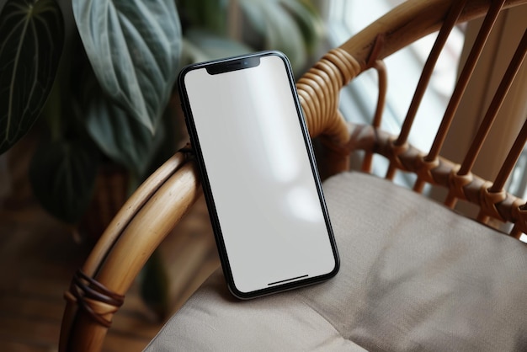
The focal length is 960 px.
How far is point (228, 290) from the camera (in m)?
0.577
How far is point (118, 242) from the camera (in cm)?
54.0
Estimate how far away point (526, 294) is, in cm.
58.5
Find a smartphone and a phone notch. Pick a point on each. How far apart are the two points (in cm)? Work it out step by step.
Smartphone: pixel (258, 173), depth ≈ 58.8 cm
Phone notch: pixel (233, 65), depth ≈ 58.6 cm
Offset in the image plane ≈ 6.8 cm
Depth offset = 58.8 - 58.6 = 0.2 cm
Distance = sqrt(offset in the image plane^2 + depth offset^2) = sqrt(6.8^2 + 0.2^2) = 6.8 cm
